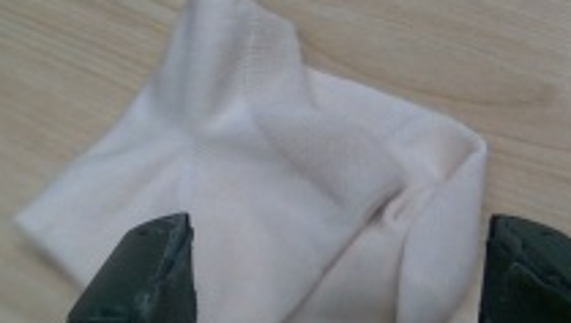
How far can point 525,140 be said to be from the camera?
0.503 feet

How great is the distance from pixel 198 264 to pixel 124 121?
5.4 centimetres

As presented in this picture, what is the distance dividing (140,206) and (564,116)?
0.111 metres

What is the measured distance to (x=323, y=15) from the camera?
0.615ft

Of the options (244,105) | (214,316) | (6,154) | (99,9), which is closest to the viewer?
(214,316)

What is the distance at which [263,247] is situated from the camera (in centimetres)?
13.2

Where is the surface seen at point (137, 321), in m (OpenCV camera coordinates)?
(-0.018, 0.019, 0.070)

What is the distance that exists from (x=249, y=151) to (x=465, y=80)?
6.5 centimetres

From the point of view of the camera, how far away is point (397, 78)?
0.170m

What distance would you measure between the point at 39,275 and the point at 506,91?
132 millimetres

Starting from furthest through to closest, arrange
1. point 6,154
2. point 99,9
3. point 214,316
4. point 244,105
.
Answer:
point 99,9 > point 6,154 > point 244,105 > point 214,316

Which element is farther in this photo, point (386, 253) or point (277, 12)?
point (277, 12)

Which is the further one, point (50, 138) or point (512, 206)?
point (50, 138)

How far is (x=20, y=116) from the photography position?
18.1cm

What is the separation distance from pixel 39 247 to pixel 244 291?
0.204 feet

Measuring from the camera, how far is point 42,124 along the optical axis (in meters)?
0.178

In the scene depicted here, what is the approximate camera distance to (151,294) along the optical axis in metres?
0.075

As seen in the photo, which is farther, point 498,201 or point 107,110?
point 107,110

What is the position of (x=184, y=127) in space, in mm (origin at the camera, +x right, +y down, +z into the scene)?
(-26, -8, 153)

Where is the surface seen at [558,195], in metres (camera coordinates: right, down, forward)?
(0.067, 0.008, 0.143)

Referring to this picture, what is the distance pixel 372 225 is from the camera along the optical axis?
13.2 centimetres

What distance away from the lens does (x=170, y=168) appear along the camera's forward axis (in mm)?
148

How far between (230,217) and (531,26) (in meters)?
0.105
